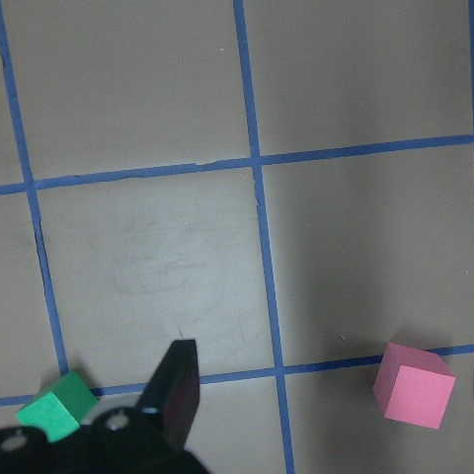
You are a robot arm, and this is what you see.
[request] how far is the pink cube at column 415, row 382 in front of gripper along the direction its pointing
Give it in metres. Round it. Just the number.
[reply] 0.29
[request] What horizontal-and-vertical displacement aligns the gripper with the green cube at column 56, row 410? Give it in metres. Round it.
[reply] left: 0.27 and down: 0.20
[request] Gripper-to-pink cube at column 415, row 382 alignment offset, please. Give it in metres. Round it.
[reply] right: 0.10 and down: 0.17
